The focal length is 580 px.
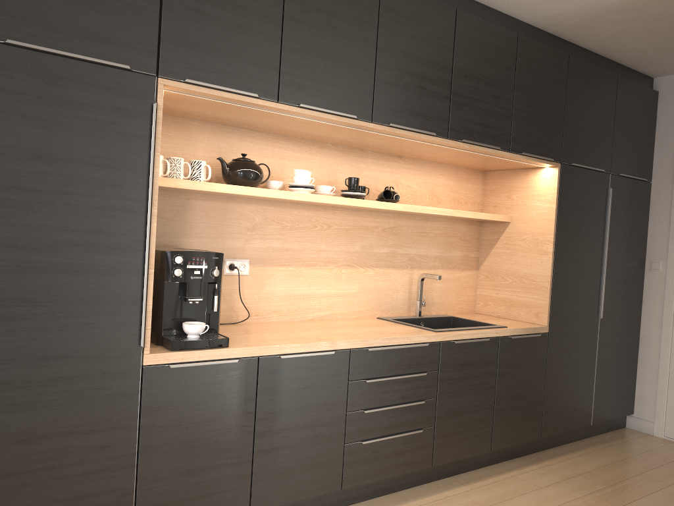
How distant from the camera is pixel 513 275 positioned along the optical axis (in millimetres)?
3984

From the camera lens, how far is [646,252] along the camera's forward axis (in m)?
4.47

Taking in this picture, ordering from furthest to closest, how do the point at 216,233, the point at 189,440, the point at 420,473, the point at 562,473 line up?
the point at 562,473 > the point at 420,473 > the point at 216,233 > the point at 189,440

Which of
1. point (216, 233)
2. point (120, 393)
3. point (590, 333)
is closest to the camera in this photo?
point (120, 393)

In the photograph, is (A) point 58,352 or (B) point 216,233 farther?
(B) point 216,233

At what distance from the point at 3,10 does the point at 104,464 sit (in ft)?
5.24

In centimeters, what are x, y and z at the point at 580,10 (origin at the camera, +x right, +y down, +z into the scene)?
(138, -137, 330)

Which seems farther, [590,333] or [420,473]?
[590,333]

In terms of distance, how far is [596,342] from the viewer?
412 centimetres

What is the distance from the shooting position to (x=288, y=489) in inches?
104

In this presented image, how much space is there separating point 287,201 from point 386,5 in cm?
108

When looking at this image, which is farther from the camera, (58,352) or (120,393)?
(120,393)

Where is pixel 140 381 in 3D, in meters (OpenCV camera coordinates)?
(-0.75, 0.49, 2.22)

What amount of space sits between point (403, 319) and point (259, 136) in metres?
1.43

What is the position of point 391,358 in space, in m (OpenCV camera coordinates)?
(0.28, 0.54, 2.97)

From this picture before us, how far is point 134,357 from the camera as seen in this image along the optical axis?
220 centimetres

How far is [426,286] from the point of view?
12.9 ft

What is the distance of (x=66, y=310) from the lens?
205 cm

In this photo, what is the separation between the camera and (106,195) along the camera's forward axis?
210 centimetres

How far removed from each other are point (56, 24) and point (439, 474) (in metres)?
2.87

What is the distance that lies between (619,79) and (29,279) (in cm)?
391

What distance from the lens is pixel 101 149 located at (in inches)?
82.0

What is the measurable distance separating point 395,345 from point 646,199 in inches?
104
